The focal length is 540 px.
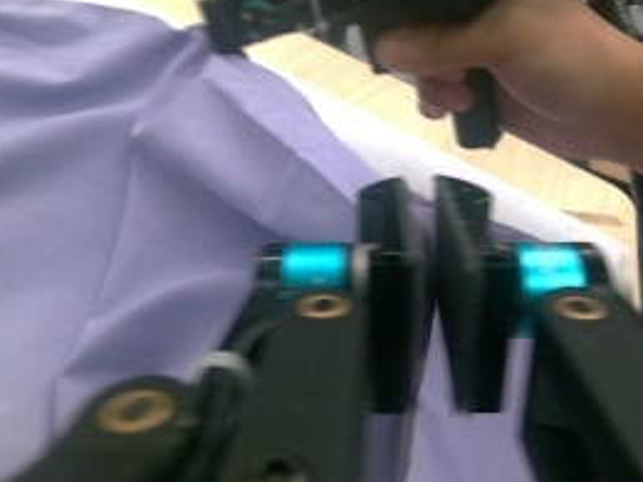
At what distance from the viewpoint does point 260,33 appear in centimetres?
23.1

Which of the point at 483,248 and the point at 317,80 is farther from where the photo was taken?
the point at 317,80

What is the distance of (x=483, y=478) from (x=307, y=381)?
0.174 m

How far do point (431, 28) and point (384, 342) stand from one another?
0.175 m

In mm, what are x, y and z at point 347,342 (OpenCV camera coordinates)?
(3, 12, 67)

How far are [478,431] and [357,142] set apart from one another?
196 mm

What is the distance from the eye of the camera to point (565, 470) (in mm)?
67

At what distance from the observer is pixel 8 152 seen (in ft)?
0.828

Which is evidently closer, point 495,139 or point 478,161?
point 495,139

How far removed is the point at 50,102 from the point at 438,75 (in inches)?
7.61

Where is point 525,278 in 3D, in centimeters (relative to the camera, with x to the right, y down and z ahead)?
(3.2, 0.6, 8.1)

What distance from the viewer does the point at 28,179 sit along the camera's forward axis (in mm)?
250

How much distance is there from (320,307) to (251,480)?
0.030 meters

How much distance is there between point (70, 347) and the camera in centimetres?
20.7

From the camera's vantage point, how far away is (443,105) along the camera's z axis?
264mm

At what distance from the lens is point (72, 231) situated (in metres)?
0.240

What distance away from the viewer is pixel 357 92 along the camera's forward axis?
1.312 feet

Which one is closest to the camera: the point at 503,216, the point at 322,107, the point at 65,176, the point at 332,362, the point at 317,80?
the point at 332,362

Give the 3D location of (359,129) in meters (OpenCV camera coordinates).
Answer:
(0.026, -0.074, 0.355)

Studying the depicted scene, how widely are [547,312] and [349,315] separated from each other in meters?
0.027

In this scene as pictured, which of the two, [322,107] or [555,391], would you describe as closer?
[555,391]

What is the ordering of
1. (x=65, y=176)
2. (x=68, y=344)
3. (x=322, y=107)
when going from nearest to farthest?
(x=68, y=344) < (x=65, y=176) < (x=322, y=107)

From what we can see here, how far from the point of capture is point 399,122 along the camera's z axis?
38.3cm
